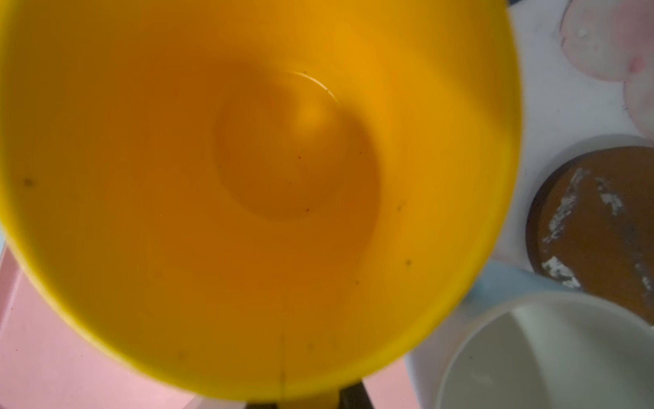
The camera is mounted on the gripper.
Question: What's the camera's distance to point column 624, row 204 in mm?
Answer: 189

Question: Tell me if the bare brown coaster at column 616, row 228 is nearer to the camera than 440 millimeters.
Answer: Yes.

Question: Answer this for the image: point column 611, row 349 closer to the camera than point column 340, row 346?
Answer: No.

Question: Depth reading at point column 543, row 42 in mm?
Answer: 195

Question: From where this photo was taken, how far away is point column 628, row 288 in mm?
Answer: 192

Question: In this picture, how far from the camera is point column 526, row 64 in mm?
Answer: 196

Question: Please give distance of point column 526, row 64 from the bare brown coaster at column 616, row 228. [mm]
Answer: 115

